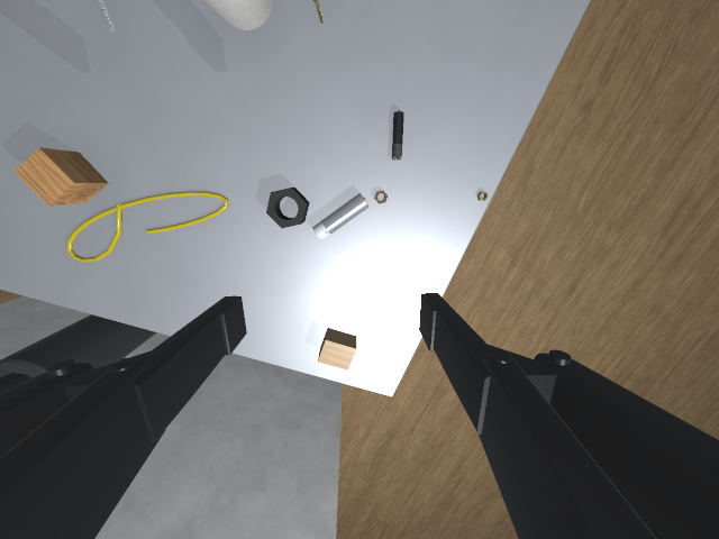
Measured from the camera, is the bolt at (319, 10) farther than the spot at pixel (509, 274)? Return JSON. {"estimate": false}
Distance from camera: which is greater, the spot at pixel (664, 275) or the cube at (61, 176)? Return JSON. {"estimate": "spot at pixel (664, 275)"}
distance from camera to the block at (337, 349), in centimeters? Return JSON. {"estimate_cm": 32.2}
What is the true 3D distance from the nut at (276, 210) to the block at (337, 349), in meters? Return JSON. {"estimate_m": 0.178}
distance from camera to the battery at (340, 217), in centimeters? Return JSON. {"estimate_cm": 28.3}
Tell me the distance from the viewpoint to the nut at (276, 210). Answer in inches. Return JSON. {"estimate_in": 11.1}
